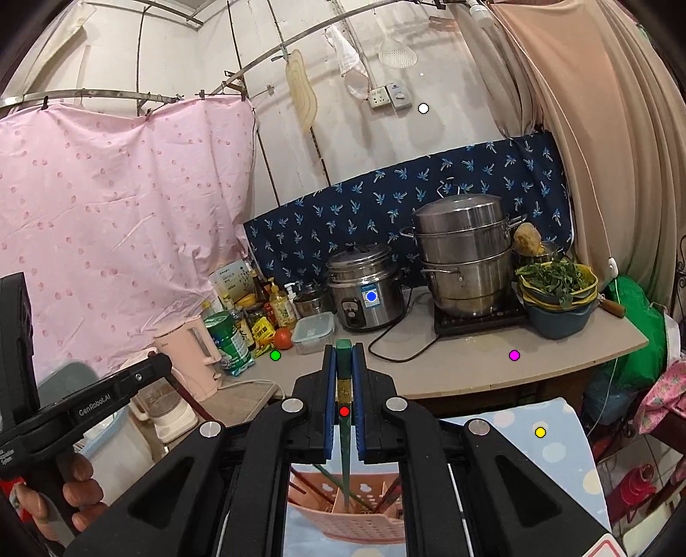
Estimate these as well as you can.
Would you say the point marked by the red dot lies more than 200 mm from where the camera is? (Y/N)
N
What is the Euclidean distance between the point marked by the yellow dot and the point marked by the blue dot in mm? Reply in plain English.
The distance from the point marked by the yellow dot to the point marked by the blue dot is 630 mm.
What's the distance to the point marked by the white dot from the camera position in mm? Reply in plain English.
The point marked by the white dot lies at roughly 910 mm from the camera.
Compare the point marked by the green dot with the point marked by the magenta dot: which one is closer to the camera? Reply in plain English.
Depth-wise, of the point marked by the green dot and the point marked by the magenta dot, the nearer is the point marked by the magenta dot.
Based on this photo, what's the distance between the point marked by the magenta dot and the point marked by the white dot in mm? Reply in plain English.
A string stretched from the point marked by the magenta dot to the point marked by the white dot would measure 1005 mm.
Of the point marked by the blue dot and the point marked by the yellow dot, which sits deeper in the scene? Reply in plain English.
Comparing the point marked by the yellow dot and the point marked by the blue dot, the more distant object is the point marked by the blue dot.
